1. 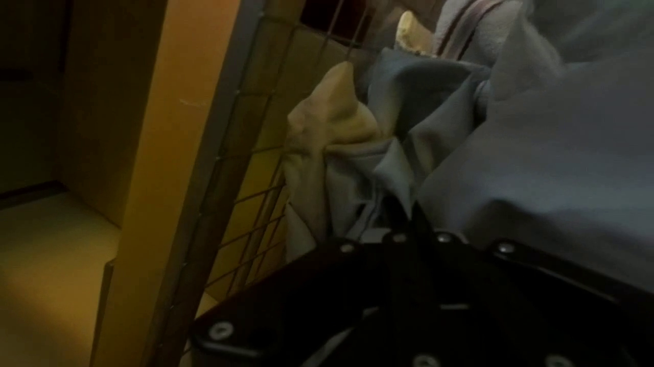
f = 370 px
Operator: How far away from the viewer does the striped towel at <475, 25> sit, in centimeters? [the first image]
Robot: ~24.0 cm
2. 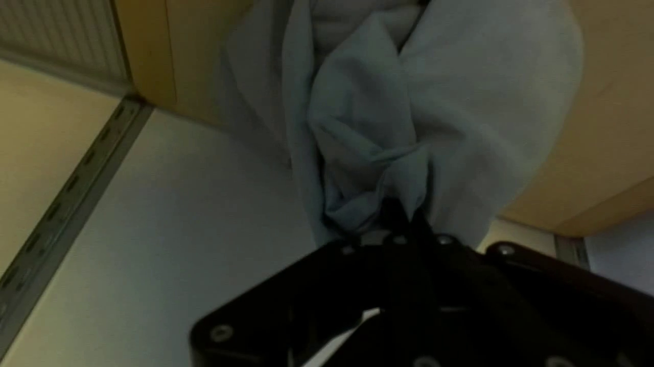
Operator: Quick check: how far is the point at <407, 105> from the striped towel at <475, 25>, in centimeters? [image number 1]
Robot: ~6.6 cm
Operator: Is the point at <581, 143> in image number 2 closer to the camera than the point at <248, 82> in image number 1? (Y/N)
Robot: N
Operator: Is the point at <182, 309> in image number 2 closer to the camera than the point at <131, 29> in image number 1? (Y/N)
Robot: Y
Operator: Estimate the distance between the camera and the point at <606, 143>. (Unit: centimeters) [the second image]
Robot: ~37.1 cm
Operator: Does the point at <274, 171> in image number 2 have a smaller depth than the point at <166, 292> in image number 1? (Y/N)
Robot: N
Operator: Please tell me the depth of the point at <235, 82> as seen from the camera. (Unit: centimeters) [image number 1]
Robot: ~15.9 cm
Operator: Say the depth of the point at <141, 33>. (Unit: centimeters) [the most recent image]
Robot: ~38.7 cm
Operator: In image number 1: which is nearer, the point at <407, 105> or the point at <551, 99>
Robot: the point at <551, 99>
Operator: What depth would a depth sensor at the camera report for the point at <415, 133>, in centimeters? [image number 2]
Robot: ~16.9 cm
